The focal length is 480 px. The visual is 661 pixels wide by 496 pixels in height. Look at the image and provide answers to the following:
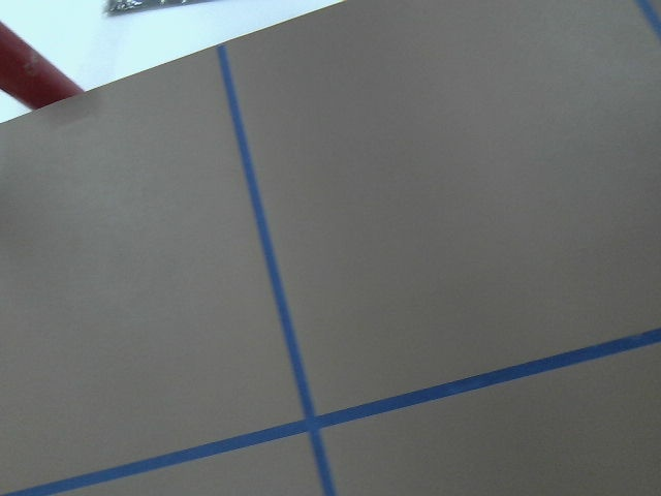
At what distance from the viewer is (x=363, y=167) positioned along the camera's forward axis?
1.466 ft

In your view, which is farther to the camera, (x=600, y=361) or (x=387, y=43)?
(x=387, y=43)

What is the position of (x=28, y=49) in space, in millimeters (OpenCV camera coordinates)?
(-346, -231, 546)

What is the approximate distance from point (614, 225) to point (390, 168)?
19.1 cm

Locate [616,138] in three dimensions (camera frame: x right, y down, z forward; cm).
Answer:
(24.3, -9.5, 40.8)

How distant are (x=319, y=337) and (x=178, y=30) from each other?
1.577ft

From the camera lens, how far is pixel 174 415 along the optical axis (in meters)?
0.42

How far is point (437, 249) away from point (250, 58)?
11.10 inches

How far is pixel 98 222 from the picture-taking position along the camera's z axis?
0.49m

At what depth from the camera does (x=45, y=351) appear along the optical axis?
46.1 centimetres

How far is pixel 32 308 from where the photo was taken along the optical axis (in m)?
0.48

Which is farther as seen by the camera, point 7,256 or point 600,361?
point 7,256

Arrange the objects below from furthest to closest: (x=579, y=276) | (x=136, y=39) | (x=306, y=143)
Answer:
1. (x=136, y=39)
2. (x=306, y=143)
3. (x=579, y=276)

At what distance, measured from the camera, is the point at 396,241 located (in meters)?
0.42

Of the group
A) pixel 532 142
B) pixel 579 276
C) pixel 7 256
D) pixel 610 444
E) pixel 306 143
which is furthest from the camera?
pixel 7 256

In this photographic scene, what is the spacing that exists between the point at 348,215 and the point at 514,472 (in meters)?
0.25

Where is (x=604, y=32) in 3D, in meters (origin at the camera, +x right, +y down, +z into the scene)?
(0.250, -0.199, 0.436)

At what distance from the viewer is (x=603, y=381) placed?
0.36m

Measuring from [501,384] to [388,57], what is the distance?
0.32 m

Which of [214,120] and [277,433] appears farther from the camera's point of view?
[214,120]

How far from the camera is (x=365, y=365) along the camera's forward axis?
401 mm

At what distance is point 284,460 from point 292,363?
7.8cm

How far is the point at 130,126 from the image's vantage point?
0.51m
